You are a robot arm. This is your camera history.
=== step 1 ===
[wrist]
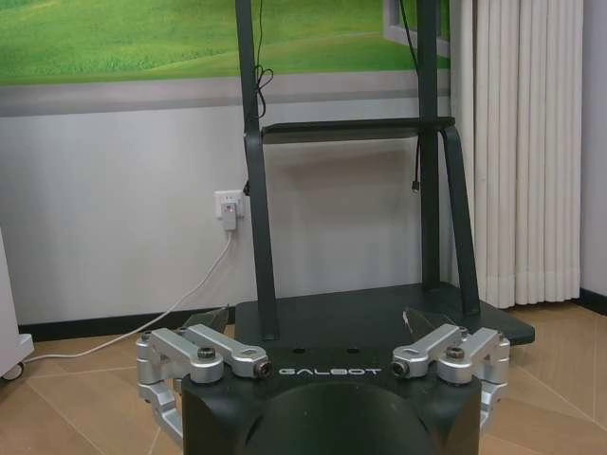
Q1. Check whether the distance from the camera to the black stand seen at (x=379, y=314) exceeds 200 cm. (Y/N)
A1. N.

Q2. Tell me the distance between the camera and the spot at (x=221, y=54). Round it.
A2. 111 cm.

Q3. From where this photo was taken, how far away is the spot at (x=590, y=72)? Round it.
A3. 108 cm.

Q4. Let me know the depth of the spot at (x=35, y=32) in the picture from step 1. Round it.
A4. 104 cm.

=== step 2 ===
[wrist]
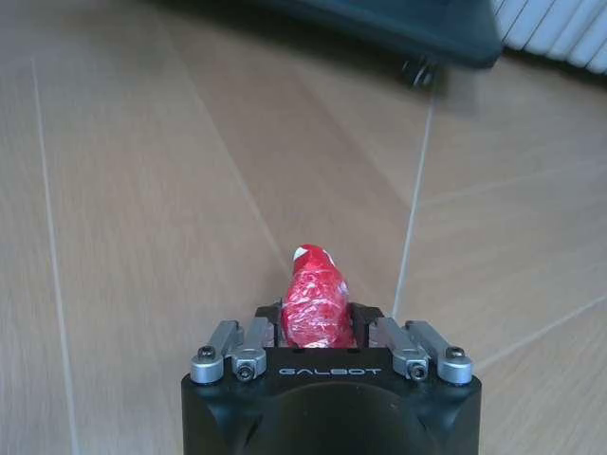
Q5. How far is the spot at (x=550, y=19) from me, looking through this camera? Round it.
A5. 58 cm.

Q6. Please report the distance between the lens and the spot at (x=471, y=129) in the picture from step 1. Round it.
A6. 107 cm.

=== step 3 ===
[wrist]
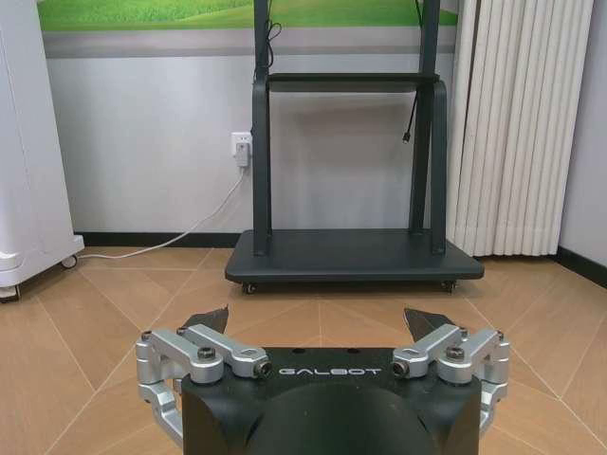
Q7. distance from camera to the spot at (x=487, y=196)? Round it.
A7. 121 cm.

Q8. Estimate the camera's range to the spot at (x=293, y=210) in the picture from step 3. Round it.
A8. 140 cm.

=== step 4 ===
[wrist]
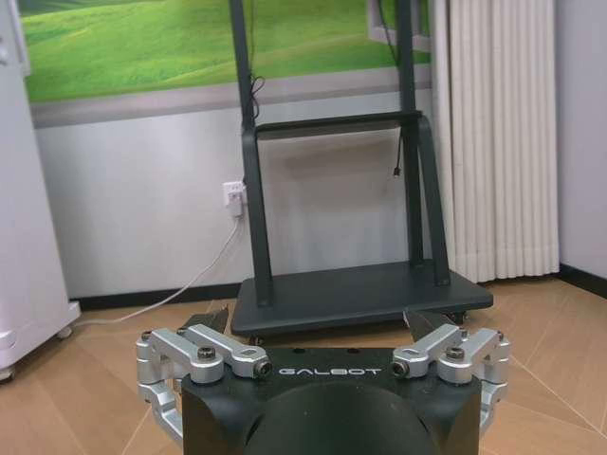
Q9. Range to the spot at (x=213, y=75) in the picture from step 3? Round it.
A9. 129 cm.

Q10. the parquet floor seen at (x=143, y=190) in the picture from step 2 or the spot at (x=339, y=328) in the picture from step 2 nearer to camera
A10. The spot at (x=339, y=328) in the picture from step 2.

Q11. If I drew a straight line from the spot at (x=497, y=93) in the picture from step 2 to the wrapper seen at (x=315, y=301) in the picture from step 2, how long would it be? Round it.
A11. 51 cm.

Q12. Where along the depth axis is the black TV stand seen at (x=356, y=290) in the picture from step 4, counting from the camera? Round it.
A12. 112 cm.

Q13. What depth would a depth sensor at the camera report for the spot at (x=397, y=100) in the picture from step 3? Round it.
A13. 129 cm.

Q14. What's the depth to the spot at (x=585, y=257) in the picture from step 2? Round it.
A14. 34 cm.

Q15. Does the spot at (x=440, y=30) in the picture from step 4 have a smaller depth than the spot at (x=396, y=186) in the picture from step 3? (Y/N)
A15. Y.

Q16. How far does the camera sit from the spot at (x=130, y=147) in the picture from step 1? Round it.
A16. 111 cm.

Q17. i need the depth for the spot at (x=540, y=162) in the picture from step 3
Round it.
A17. 118 cm.

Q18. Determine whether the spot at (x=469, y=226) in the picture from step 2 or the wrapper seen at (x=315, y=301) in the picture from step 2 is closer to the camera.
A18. The wrapper seen at (x=315, y=301) in the picture from step 2.

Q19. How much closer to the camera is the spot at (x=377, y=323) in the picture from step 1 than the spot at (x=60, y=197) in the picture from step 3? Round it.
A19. 18 cm.

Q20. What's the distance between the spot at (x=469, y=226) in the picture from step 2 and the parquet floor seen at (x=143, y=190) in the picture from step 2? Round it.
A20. 28 cm.

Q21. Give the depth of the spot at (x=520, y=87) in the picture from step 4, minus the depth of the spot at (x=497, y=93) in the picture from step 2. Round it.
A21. 62 cm.

